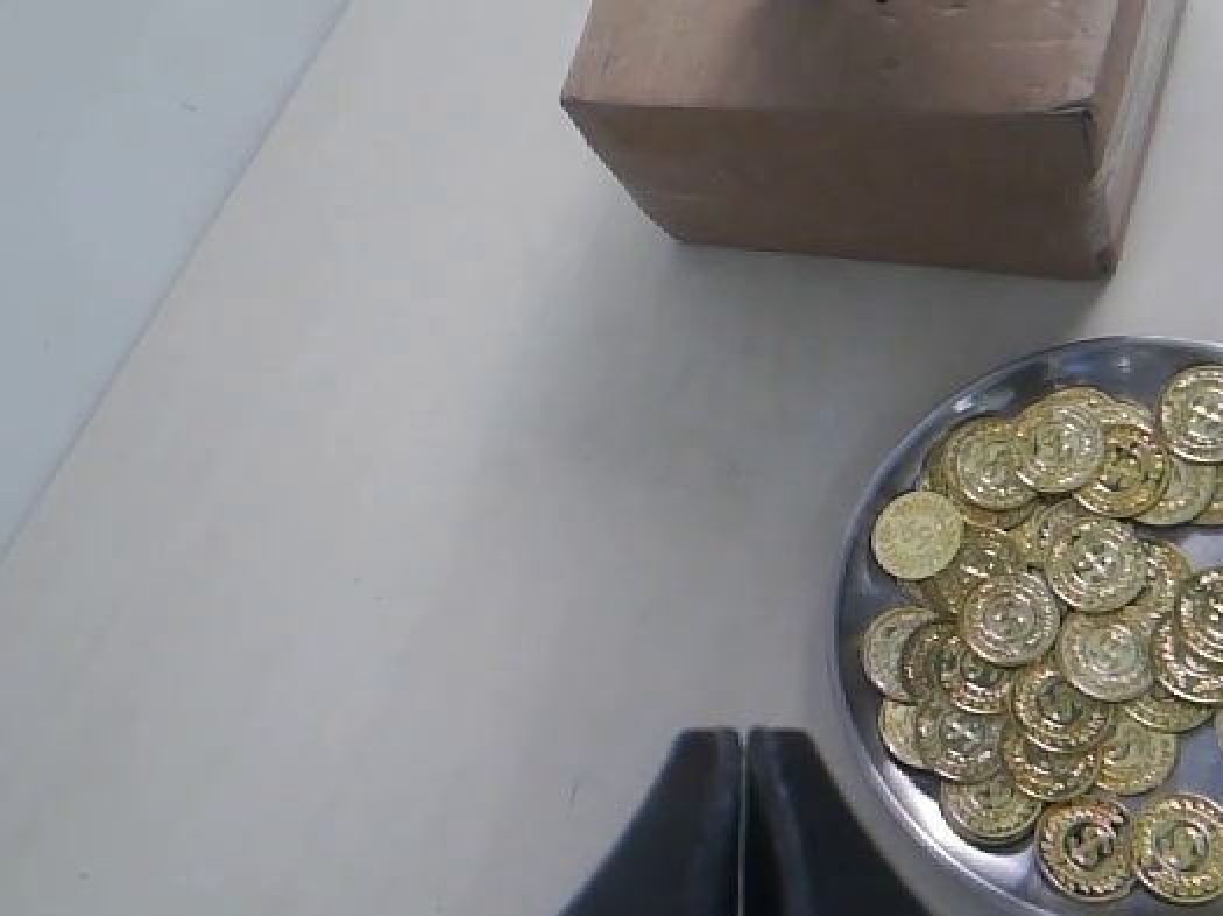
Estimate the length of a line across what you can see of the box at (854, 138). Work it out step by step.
Physical size ≈ 20.2 cm
Edges: (588, 138), (1147, 138)
Size in the image = 1147 − 588 = 559 px
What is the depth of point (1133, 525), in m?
0.40
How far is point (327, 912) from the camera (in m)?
0.48
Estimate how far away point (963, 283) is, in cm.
45.2
